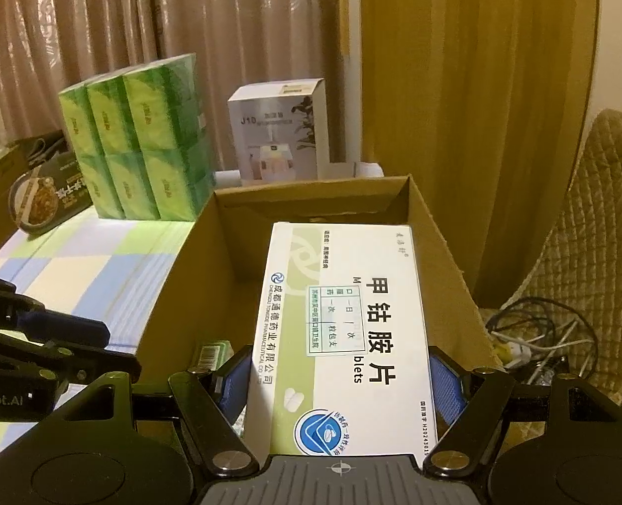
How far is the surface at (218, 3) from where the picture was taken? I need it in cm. around 120.4 centimeters
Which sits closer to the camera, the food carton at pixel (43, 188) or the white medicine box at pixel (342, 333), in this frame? the white medicine box
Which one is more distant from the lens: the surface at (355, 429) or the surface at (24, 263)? the surface at (24, 263)
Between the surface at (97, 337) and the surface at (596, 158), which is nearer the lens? the surface at (97, 337)
